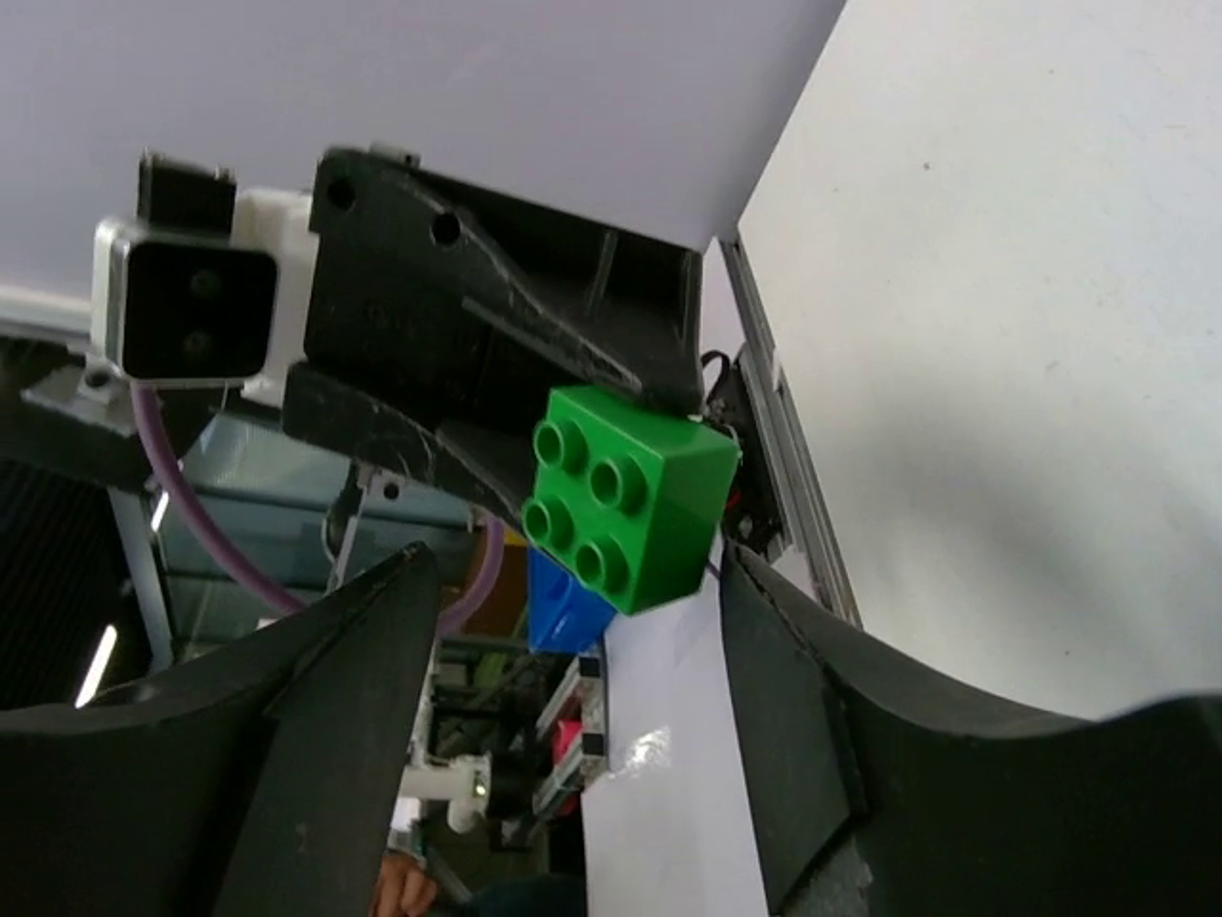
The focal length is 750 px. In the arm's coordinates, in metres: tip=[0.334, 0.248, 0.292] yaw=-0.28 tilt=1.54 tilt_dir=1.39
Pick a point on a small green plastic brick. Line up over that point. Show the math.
Small green plastic brick: at (625, 507)
Spot straight below the gripper: (580, 552)
Offset right in the image ≈ 0.029 m
Offset up in the image ≈ -0.005 m, ignoring height (the point only appears above the landing spot because of the viewpoint)
Image right, in the arm's axes = (cos(yaw), sin(yaw)) = (cos(-0.28), sin(-0.28)) = (0.961, -0.276)
Image up, in the arm's axes = (-sin(yaw), cos(yaw)) = (0.276, 0.961)
Move = offset right × image right + offset up × image up = 0.029 × (0.961, -0.276) + (-0.005) × (0.276, 0.961) = (0.026, -0.013) m
Target = tip + move = (0.334, 0.248) + (0.026, -0.013) = (0.360, 0.235) m
Distance to move = √(0.026² + (-0.013)²) = 0.029 m
Lined up to begin with (within 0.02 m)? 0.029 ≥ 0.02, so no
